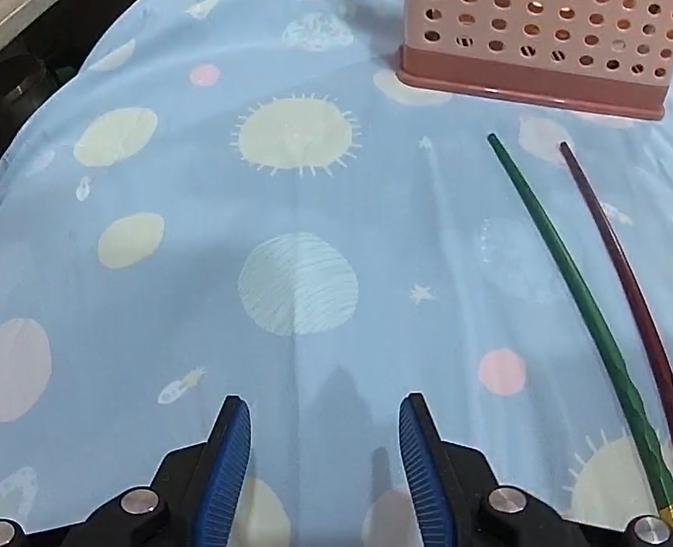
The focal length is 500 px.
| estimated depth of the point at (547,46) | 246 mm. |
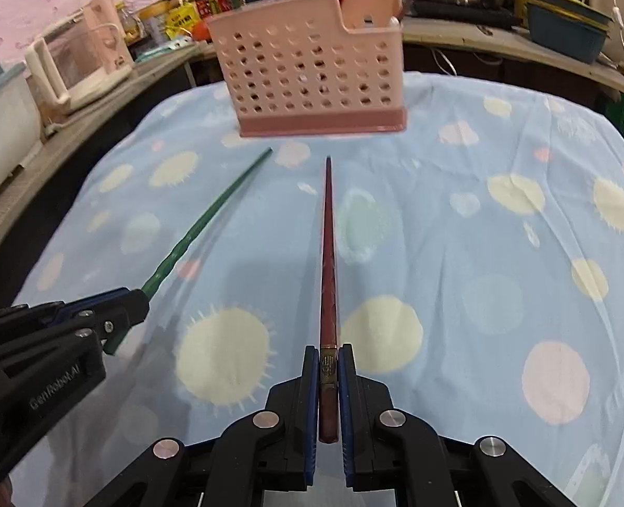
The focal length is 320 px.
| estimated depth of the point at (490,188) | 224 mm. |
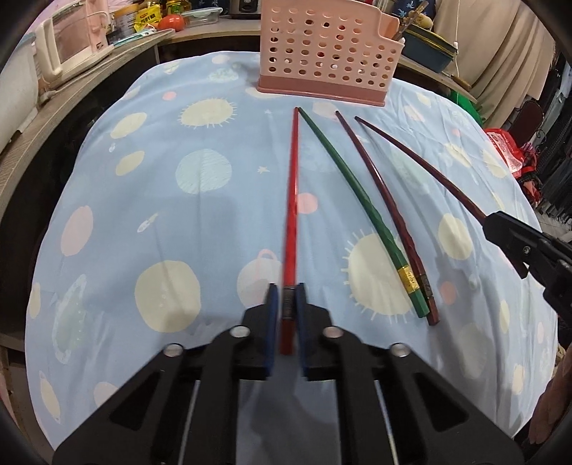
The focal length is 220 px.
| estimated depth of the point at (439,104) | 299 mm. |
